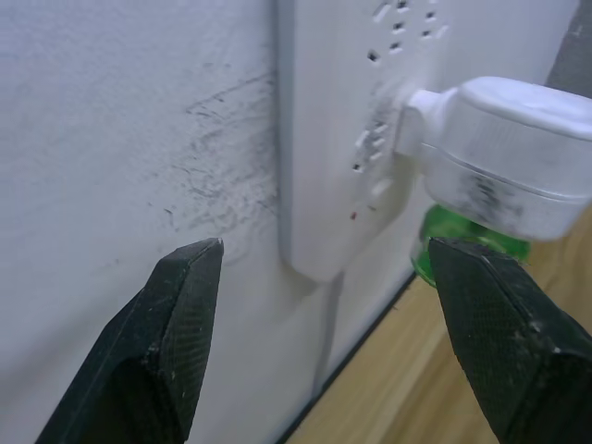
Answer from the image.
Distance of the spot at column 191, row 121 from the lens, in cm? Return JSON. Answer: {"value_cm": 10.8}
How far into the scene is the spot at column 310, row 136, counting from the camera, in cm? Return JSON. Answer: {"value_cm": 12.3}
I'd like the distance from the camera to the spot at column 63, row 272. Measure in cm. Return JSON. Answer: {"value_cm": 9.9}
